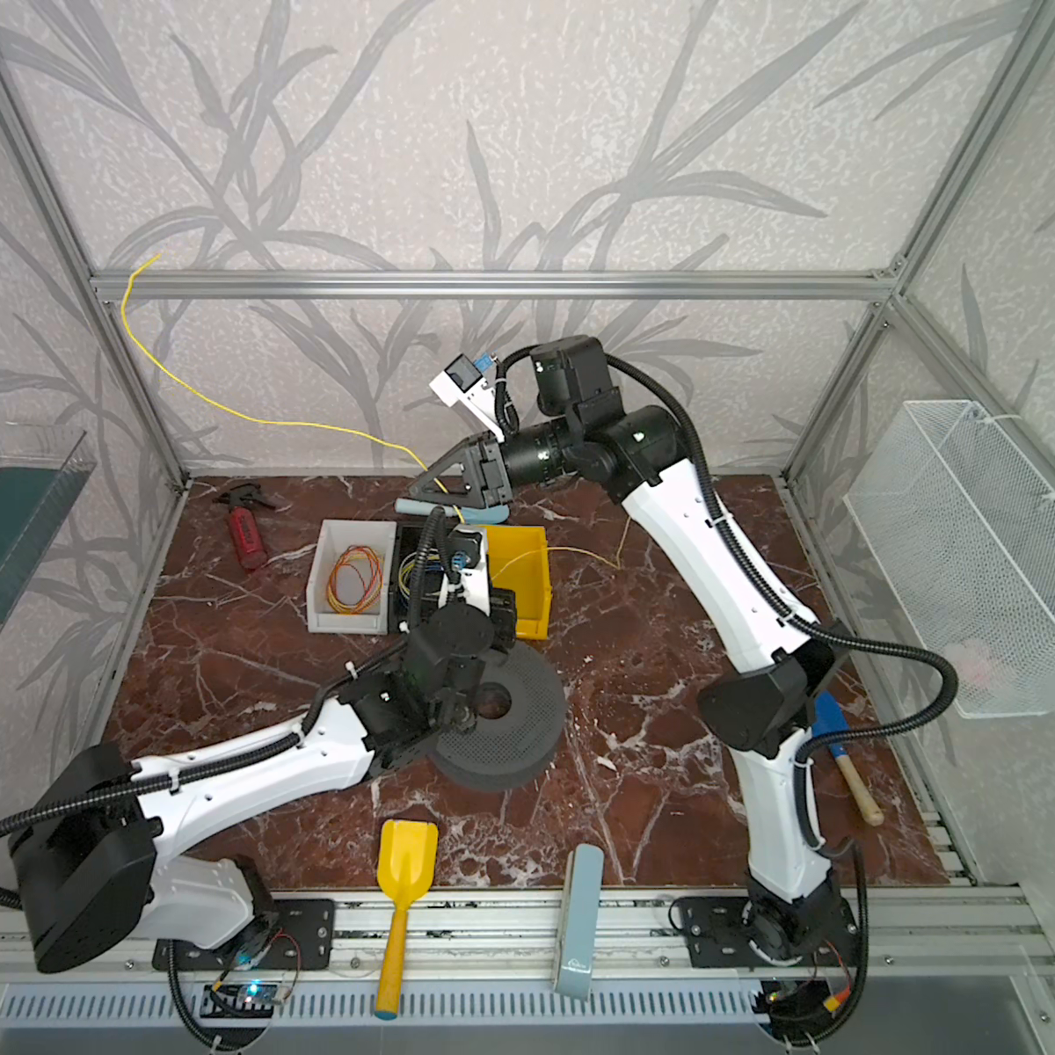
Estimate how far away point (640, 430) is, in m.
0.564
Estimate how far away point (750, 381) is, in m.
1.135
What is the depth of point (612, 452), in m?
0.564
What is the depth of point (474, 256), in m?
0.959
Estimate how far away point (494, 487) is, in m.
0.628
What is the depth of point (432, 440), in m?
1.224
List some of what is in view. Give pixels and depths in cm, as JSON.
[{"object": "grey perforated cable spool", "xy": [530, 731], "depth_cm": 84.7}, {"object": "aluminium frame rail", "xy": [854, 287], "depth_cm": 97.2}, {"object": "black storage bin", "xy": [407, 538], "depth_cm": 104.3}, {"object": "white storage bin", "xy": [352, 576], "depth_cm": 101.5}, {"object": "yellow and blue cable coil", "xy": [434, 571], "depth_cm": 108.1}, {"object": "orange and red cable coil", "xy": [353, 584], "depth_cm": 101.3}]
